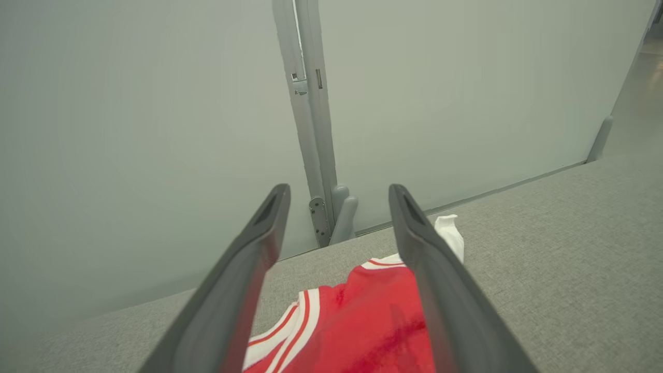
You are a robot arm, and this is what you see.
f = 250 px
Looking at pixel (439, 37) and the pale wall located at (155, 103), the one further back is pixel (439, 37).
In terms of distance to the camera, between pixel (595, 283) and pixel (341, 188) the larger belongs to pixel (341, 188).
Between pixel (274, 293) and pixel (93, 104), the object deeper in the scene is pixel (93, 104).
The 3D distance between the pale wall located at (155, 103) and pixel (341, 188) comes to 0.39 meters.
